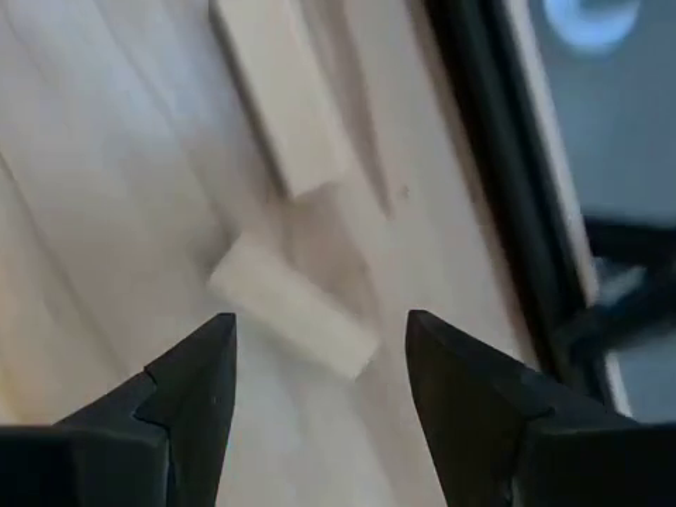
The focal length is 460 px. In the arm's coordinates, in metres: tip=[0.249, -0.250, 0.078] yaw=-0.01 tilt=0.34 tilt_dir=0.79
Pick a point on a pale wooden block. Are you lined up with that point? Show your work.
Pale wooden block: pixel (257, 282)
Going straight down, the gripper lands at: (257, 284)
Gap right in the image ≈ 0.000 m
Gap up in the image ≈ 0.001 m
Image right, in the arm's axes = (cos(yaw), sin(yaw)) = (cos(-0.01), sin(-0.01)) = (1.000, -0.010)
Image up, in the arm's axes = (-sin(yaw), cos(yaw)) = (0.010, 1.000)
Move = gap right × image right + gap up × image up = 0.000 × (1.000, -0.010) + 0.001 × (0.010, 1.000) = (0.000, 0.001) m
Target = tip + move = (0.249, -0.250) + (0.000, 0.001) = (0.249, -0.249) m
Length of the move = √(0.000² + 0.001²) = 0.001 m
Lined up (within 0.02 m)? 0.001 < 0.02, so yes
